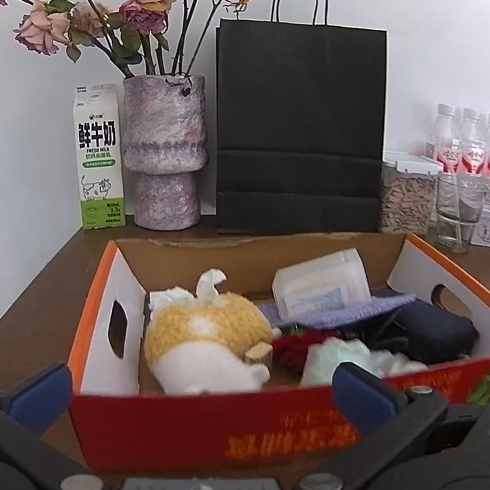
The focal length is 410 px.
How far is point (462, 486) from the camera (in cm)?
5.0
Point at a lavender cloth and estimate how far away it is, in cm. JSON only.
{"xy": [340, 316], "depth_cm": 27.9}
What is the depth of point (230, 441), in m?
0.218
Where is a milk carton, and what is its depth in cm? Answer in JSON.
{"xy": [97, 156], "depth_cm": 61.1}
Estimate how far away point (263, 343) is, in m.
0.306
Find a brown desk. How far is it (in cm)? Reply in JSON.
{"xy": [26, 326], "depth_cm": 39.0}
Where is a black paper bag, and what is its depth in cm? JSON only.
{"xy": [300, 129], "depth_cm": 56.7}
